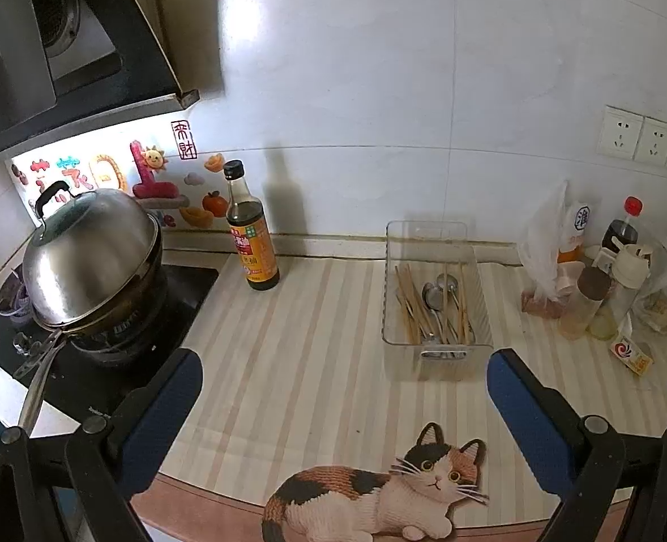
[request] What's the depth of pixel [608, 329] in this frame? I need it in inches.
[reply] 17.7 inches
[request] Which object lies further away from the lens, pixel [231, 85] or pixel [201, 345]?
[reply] pixel [201, 345]
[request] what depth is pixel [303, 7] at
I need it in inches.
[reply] 14.5 inches
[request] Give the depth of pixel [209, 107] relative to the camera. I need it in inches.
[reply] 19.6 inches
